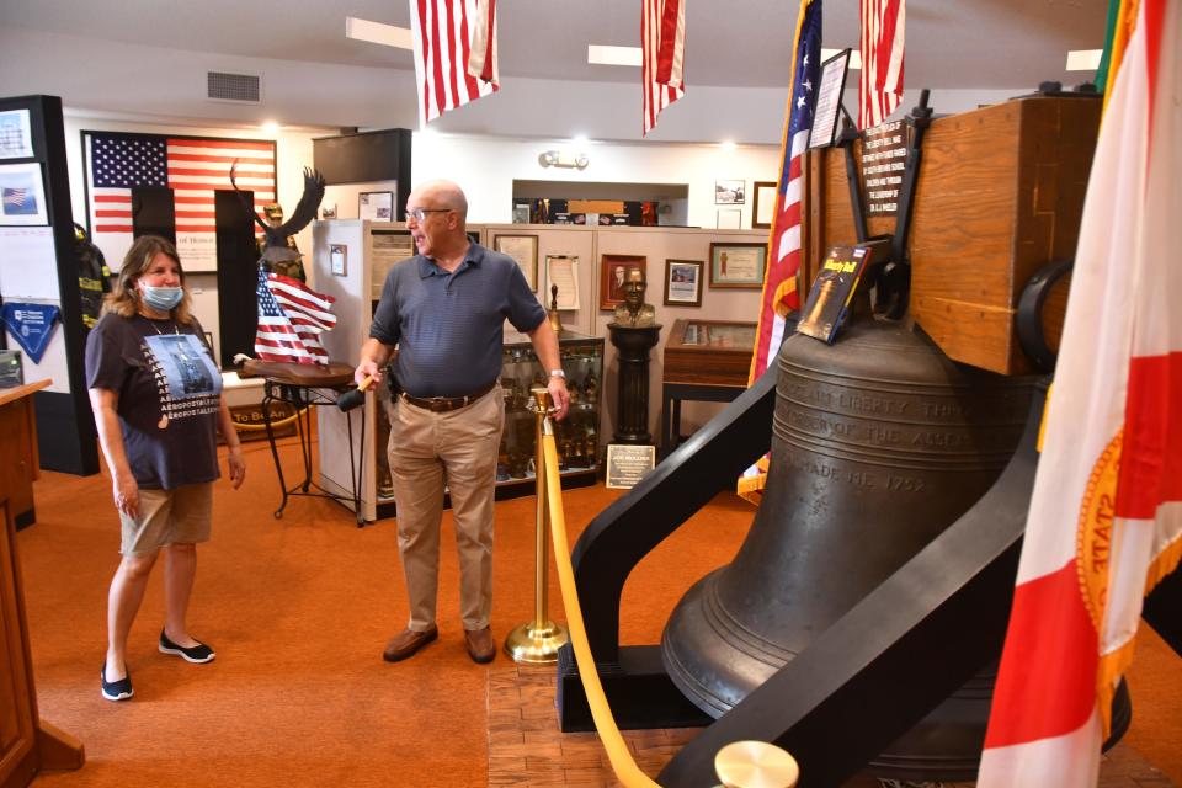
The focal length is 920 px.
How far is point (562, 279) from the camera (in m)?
6.39
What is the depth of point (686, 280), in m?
6.61
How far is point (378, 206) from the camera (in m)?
7.68
